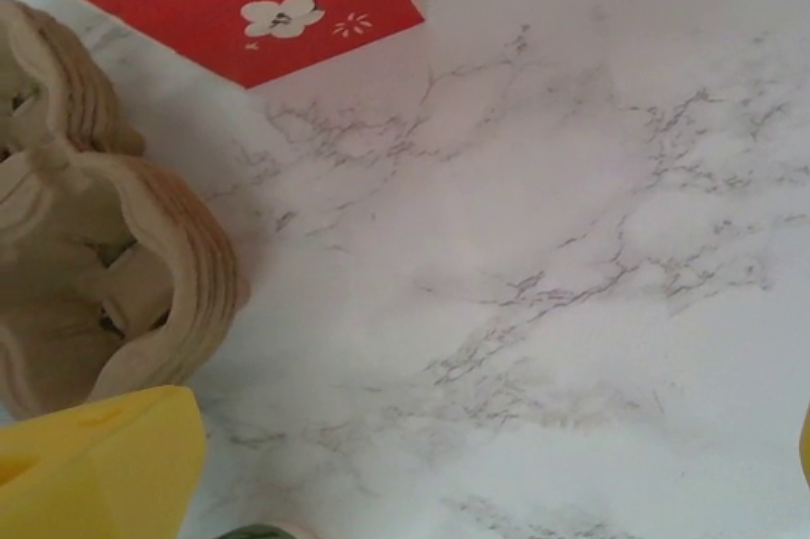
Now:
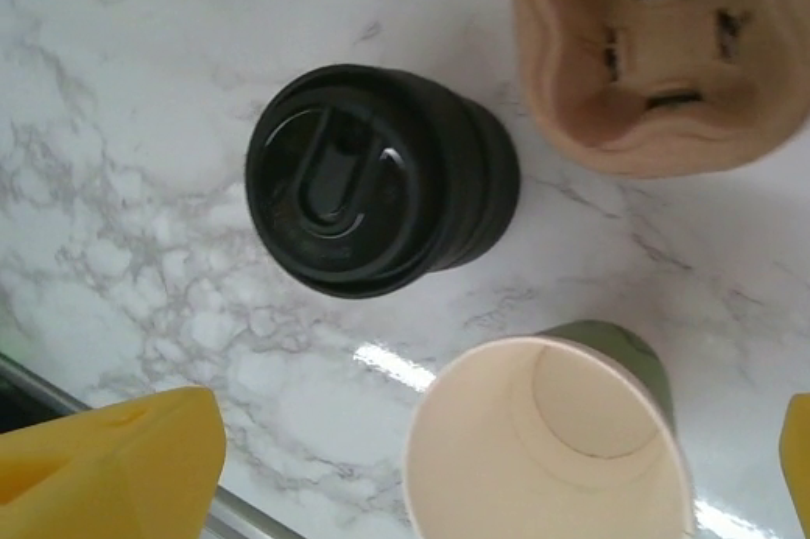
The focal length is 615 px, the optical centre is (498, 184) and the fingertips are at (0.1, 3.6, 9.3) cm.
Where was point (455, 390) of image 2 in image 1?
out of view
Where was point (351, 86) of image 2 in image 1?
out of view
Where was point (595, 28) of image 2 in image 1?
[77, 313]
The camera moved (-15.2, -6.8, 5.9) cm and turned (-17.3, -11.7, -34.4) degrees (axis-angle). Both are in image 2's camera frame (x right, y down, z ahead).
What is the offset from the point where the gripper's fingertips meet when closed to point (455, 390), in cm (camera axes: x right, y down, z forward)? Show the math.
Match in image 1: out of view, so can't triangulate
Depth ≈ 20.8 cm
Right of the camera = (x − centre x) × depth ÷ focal length = (455 − 498) × 20.8 ÷ 615 = -1.5 cm
Down from the camera = (y − centre y) × depth ÷ focal length = (390 − 184) × 20.8 ÷ 615 = 7.0 cm
Offset = (right, down, depth) − fingertips = (-1.5, 7.0, 20.8) − (0.1, 3.6, 9.3) = (-1.6, 3.4, 11.5) cm
If I closed now, would that point be between the fingertips? no
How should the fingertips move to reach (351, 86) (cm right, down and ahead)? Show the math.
Match in image 1: out of view, so can't triangulate
Depth ≈ 22.1 cm
Right of the camera = (x − centre x) × depth ÷ focal length = (351 − 498) × 22.1 ÷ 615 = -5.3 cm
Down from the camera = (y − centre y) × depth ÷ focal length = (86 − 184) × 22.1 ÷ 615 = -3.5 cm
Offset = (right, down, depth) − fingertips = (-5.3, -3.5, 22.1) − (0.1, 3.6, 9.3) = (-5.4, -7.1, 12.8) cm
If I closed now, would that point be between the fingertips? no
